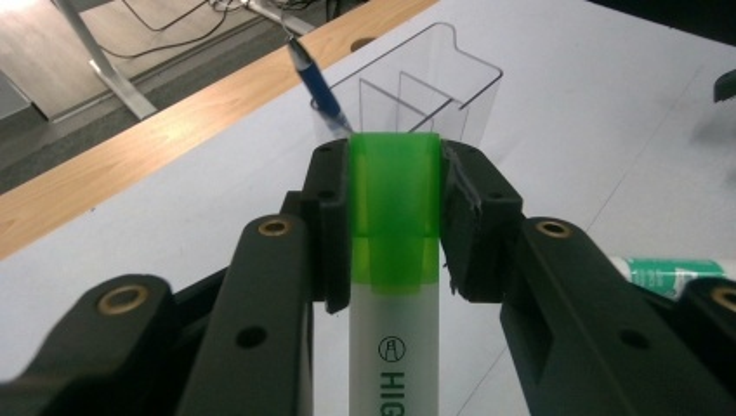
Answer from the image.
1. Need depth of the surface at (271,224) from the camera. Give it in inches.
3.2 inches
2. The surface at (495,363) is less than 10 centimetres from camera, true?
No
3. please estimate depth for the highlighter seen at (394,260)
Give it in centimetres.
9.8 centimetres
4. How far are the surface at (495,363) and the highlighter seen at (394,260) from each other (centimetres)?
16.7 centimetres
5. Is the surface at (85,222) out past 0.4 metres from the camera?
No
